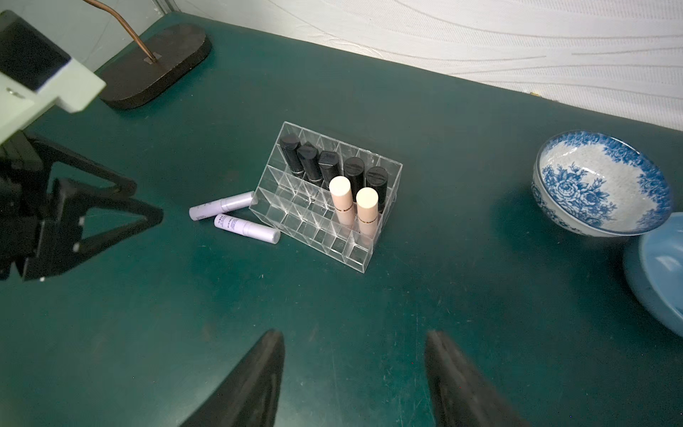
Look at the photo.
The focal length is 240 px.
State whether the floral bowl near (601, 190) appears left or right of the gripper. Reply in plain English.
I'm going with right.

In the direction the gripper is pointing, how far off is the floral bowl near (601, 190)? Answer in centimeters. Reply in plain English.
19.5 cm ahead.

